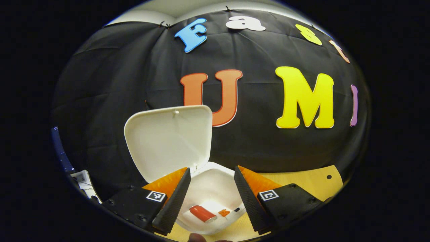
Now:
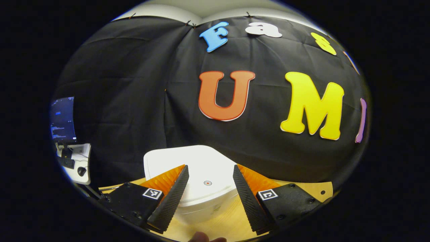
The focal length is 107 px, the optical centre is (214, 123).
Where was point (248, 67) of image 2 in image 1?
[234, 65]
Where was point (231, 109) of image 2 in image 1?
[221, 112]
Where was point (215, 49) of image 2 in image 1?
[193, 49]
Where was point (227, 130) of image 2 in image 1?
[221, 135]
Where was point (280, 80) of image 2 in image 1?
[269, 76]
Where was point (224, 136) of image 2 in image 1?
[220, 142]
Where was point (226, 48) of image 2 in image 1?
[207, 46]
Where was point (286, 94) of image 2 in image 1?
[278, 90]
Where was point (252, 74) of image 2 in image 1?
[239, 72]
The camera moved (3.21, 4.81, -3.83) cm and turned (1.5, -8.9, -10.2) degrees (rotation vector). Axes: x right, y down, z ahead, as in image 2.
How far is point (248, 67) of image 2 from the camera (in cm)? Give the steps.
In image 1: (234, 65)
Lens distortion: too large to triangulate
Estimated depth: about 42.7 cm
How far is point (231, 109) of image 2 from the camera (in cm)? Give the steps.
In image 1: (221, 112)
Lens distortion: small
With the camera's turn undone = (221, 112) rotated by (-1.5, 8.9, 10.2) degrees = (240, 118)
Parallax in x = 240 - 231 = 9 px, too small to triangulate
Estimated depth: about 48.0 cm
